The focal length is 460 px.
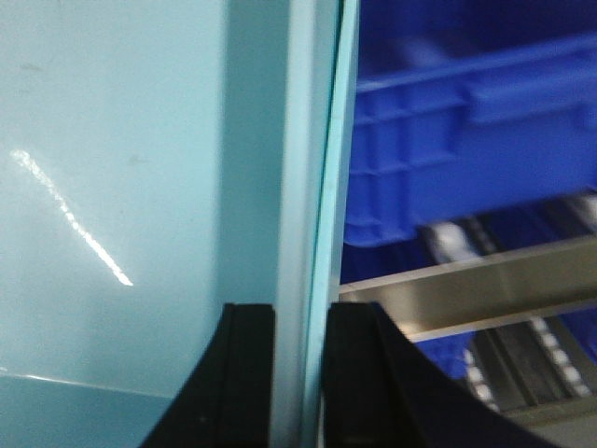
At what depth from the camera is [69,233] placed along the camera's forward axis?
0.686ft

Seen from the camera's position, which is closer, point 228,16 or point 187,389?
point 187,389

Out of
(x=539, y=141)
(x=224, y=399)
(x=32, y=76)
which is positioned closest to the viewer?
(x=224, y=399)

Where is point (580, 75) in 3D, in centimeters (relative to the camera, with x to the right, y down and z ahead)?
(18.6, -8.8, 30.6)

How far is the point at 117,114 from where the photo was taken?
0.676 ft

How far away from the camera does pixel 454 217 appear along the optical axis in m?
0.404

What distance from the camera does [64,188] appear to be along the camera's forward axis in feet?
0.682

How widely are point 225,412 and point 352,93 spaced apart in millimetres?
110

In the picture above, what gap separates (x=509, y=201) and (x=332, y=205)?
1.078 feet

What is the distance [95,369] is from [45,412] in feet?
0.087

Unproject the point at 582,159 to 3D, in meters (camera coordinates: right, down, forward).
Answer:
(0.235, -0.041, 0.385)

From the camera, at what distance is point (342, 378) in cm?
8.4

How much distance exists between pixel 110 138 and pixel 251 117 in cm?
6.3

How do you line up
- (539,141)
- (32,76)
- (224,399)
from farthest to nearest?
1. (539,141)
2. (32,76)
3. (224,399)

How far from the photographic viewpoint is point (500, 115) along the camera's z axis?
1.044 ft

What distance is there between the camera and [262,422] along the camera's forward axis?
0.074 meters

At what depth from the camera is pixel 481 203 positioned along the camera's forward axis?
0.401 metres

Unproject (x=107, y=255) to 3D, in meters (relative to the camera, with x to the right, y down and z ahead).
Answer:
(-0.086, 0.021, 0.209)

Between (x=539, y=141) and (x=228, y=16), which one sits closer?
(x=228, y=16)

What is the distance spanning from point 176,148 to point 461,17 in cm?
59.6

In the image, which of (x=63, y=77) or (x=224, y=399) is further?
(x=63, y=77)

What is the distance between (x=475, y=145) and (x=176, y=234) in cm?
24.9

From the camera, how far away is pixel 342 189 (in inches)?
5.67
